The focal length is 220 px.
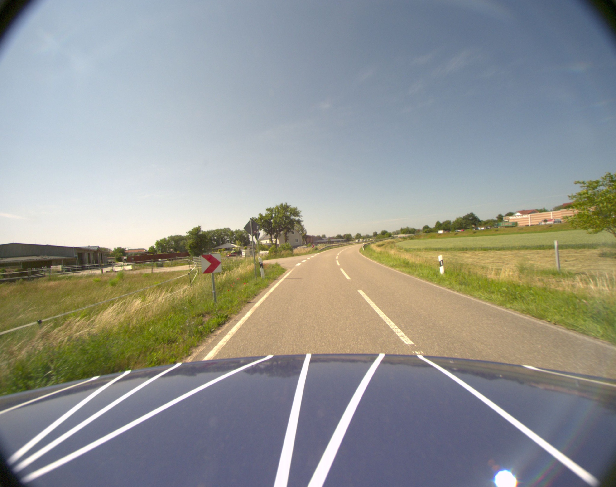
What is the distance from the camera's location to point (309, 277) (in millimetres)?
10713

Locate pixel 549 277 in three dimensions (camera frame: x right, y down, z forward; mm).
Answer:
(12832, 1662, 11570)

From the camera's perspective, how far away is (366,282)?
355 inches

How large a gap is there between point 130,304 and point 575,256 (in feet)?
110

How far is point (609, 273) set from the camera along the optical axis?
39.5 ft

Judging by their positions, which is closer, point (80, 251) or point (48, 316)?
point (48, 316)

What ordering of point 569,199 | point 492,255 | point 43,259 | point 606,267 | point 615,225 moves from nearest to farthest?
point 606,267, point 615,225, point 569,199, point 492,255, point 43,259

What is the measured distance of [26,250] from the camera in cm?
4434

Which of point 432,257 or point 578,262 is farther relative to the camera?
point 432,257

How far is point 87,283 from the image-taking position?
18.7m

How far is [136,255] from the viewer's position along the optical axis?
47.2m

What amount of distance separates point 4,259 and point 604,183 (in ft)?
273

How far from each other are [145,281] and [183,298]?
14224 millimetres

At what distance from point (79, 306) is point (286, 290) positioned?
11.9 meters

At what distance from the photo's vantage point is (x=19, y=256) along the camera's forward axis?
143 feet

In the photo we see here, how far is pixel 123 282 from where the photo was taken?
61.4 feet

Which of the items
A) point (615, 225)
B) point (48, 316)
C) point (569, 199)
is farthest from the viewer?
point (569, 199)

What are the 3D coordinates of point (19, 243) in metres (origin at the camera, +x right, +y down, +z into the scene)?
(-58.70, -0.58, 43.79)

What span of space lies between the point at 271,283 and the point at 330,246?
4288 centimetres

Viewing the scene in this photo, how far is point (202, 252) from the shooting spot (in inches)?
2061

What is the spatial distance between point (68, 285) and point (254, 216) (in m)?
51.7

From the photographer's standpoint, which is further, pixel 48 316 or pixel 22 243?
pixel 22 243

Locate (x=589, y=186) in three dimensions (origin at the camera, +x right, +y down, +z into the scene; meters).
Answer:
(22.87, -4.82, 17.62)
